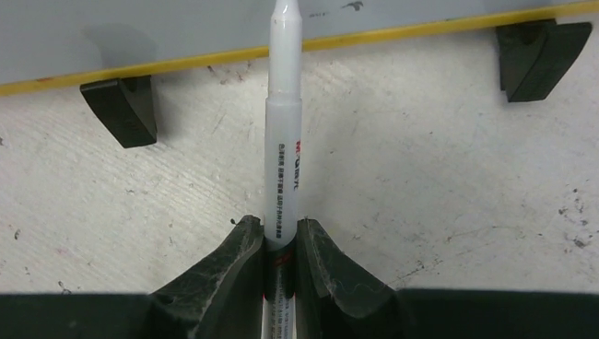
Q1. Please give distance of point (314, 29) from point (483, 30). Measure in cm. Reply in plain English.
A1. In the real scene, point (314, 29) and point (483, 30) are separated by 6.9cm, point to point.

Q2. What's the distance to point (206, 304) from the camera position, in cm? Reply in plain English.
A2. Relative to the camera, point (206, 304) sits at a depth of 6.9cm.

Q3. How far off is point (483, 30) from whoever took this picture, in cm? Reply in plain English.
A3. The distance between the lens and point (483, 30) is 15.0cm.

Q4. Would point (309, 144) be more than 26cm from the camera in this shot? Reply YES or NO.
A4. NO

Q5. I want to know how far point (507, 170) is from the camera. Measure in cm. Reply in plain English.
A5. Point (507, 170) has a depth from the camera of 15.6cm.

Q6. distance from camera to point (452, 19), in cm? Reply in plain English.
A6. The depth of point (452, 19) is 12.7cm.

